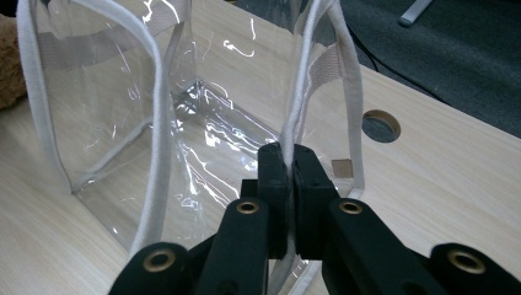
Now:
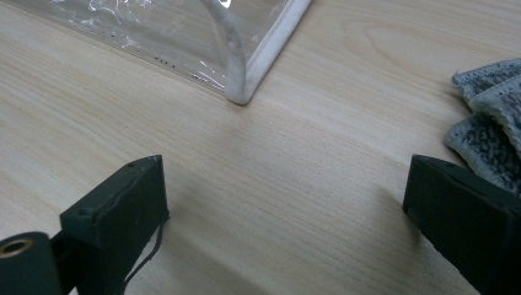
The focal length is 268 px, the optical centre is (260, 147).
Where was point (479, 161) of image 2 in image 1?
out of view
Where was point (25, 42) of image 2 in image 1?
out of view
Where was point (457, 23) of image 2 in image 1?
out of view
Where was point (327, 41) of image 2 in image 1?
out of view
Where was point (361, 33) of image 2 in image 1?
out of view
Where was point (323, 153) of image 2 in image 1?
out of view
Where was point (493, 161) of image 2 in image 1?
out of view
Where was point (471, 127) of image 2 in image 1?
out of view
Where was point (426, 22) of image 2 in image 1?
out of view
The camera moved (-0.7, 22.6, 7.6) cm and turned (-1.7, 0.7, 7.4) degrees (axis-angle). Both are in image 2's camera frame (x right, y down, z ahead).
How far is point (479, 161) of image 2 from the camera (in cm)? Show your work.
Match in image 1: out of view, so can't triangulate
Depth by eye ≈ 9.7 cm
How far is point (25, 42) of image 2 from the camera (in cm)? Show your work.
Match in image 1: out of view, so can't triangulate
Depth by eye ≈ 14.8 cm
